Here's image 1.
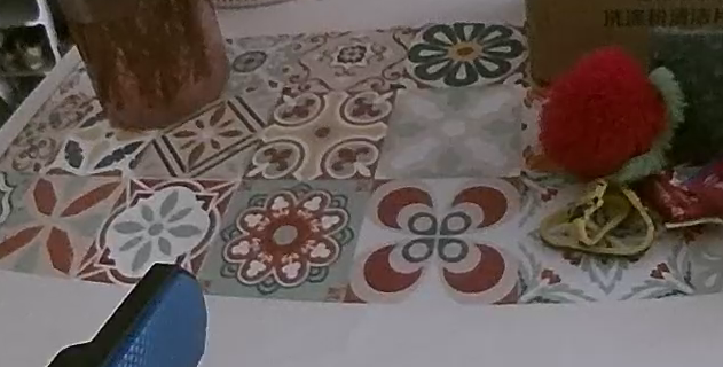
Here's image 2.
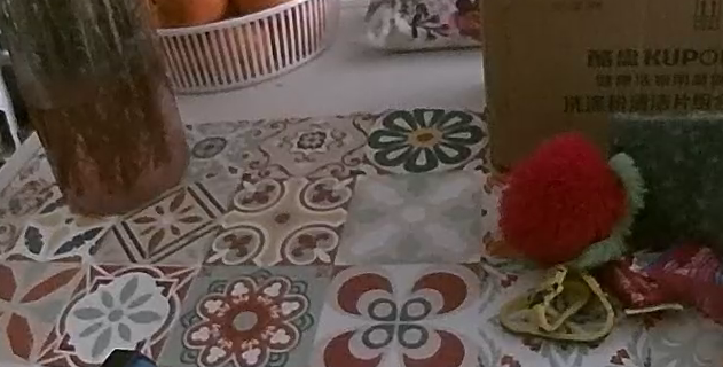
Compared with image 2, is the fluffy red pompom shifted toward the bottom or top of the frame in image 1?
Top
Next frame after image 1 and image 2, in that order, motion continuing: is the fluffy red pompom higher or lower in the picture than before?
Lower
